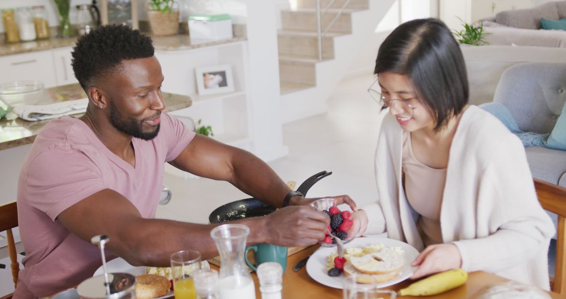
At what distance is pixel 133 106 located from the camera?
159 cm

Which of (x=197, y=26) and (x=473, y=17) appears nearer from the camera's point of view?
(x=197, y=26)

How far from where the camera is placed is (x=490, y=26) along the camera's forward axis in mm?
6992

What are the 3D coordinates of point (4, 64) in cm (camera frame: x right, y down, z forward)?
(-195, -59, 422)

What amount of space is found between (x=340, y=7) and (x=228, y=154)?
5.14m

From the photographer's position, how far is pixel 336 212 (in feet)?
4.71

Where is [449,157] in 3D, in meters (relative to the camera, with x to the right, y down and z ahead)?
(0.42, 0.02, 1.52)

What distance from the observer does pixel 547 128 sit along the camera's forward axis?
10.9ft

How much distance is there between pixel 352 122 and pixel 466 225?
4.32 m

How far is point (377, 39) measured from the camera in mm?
8250

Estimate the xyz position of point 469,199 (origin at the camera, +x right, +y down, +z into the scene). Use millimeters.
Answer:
(461, 124, 1488)

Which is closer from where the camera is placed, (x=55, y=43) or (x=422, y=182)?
(x=422, y=182)

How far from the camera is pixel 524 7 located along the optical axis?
9.18 m

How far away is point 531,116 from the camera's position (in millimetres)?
3373

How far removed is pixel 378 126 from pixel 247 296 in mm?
4647

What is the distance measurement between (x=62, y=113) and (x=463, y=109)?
5.54 feet

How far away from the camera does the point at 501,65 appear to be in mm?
3658

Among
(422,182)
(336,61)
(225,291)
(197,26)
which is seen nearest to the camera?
(225,291)

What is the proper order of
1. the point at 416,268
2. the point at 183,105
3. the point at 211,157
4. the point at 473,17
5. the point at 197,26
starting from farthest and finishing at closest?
the point at 473,17 > the point at 197,26 > the point at 183,105 > the point at 211,157 > the point at 416,268

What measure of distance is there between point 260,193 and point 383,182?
1.26 feet

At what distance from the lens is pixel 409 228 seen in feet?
5.56

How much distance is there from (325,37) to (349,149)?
1812mm

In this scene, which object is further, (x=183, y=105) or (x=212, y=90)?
(x=212, y=90)
